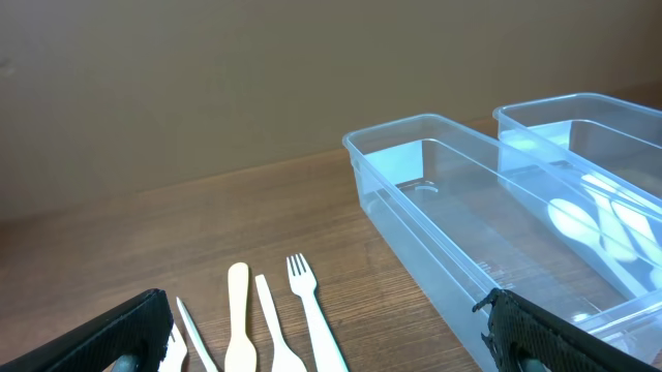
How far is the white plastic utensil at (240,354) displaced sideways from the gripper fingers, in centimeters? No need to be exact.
Maybe 8 cm to the left.

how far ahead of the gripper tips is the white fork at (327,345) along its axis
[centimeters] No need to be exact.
Roughly 12 cm.

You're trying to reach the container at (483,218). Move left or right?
For the container at (483,218), it's right.

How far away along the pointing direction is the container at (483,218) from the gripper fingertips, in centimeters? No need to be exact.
Something like 27 cm.

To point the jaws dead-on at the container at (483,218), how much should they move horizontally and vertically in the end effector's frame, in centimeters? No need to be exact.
Move 18 cm to the right and 13 cm down.

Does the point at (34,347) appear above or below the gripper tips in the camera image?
In the camera image, the point at (34,347) is below the gripper tips.

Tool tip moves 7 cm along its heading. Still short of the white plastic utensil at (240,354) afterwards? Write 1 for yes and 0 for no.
1

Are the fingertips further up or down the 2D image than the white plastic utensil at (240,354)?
The fingertips are further up in the 2D image.

